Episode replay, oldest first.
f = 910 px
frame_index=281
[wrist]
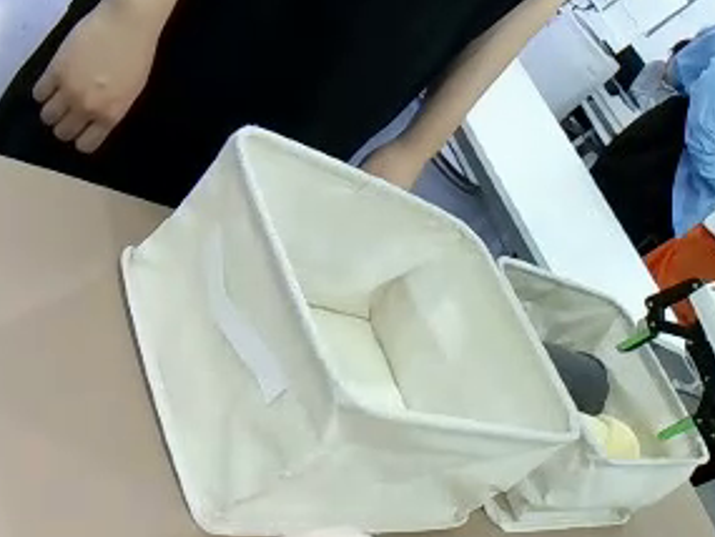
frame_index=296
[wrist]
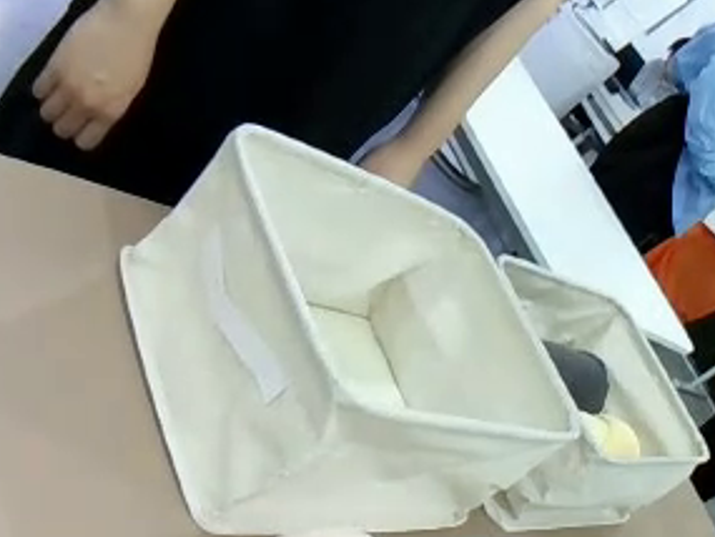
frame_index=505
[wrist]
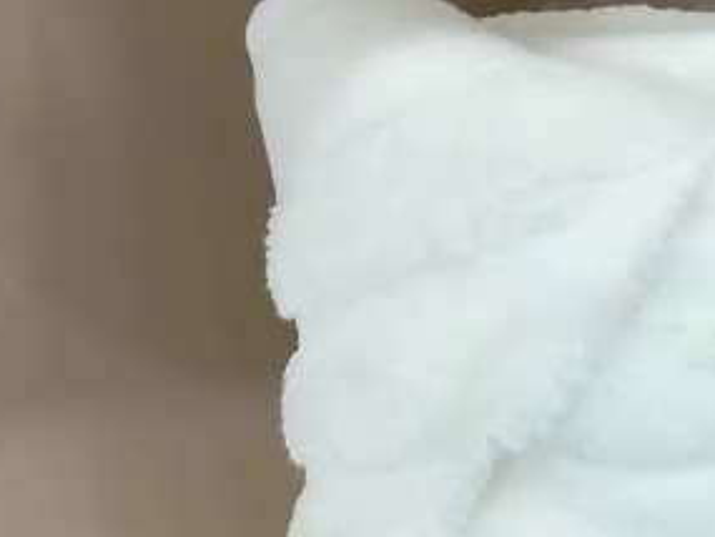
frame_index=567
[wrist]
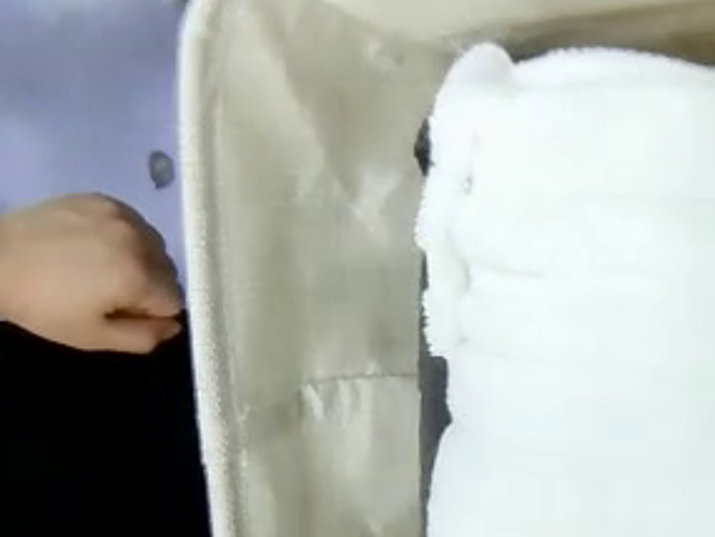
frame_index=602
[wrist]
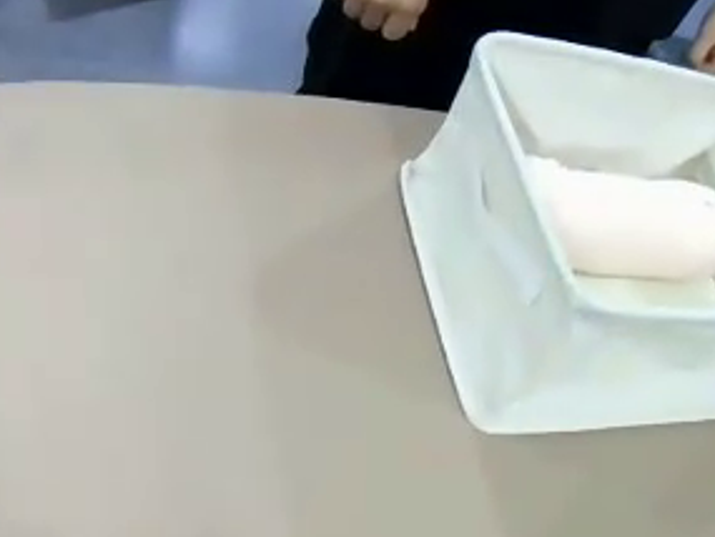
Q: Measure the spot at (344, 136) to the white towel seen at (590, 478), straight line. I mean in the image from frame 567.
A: 15.4cm
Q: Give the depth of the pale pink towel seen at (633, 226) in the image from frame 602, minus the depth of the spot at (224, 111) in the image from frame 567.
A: 36.8cm
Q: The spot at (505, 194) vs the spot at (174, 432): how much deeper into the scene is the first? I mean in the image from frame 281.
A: 86.5cm
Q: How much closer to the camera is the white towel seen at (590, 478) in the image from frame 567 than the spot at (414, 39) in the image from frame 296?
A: 64.6cm
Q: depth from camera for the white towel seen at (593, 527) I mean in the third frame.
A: 8.4cm
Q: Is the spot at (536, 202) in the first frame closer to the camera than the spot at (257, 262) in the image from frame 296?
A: no
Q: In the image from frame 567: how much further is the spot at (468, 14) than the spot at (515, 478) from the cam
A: 8.6cm
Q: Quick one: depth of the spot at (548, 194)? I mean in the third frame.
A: 8.2cm
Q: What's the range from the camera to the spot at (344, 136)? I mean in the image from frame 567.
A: 28.0cm
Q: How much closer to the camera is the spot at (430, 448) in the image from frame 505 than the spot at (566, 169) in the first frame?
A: 169.9cm
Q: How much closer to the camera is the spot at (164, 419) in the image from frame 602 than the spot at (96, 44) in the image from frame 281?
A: 15.0cm
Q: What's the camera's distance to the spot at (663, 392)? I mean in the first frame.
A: 95.0cm
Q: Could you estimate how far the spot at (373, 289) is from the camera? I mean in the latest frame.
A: 58.4cm
